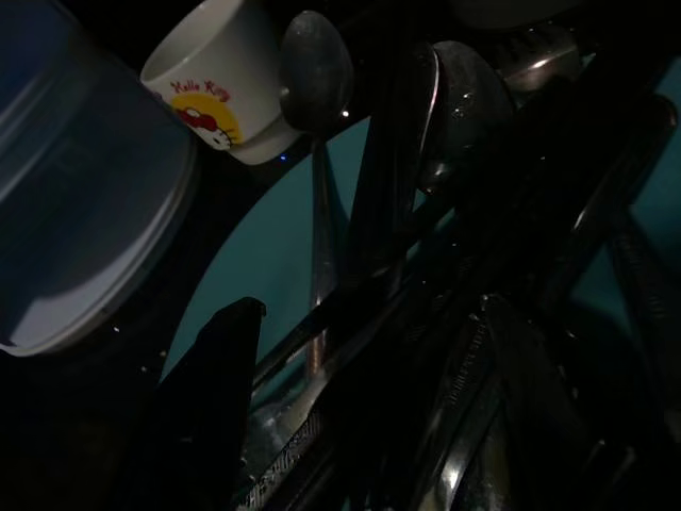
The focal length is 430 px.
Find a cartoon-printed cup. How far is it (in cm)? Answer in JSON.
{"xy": [214, 68], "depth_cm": 22.1}
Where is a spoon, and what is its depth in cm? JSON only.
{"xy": [315, 71], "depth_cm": 20.3}
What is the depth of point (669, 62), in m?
0.120
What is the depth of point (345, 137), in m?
0.181
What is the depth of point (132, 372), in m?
0.251
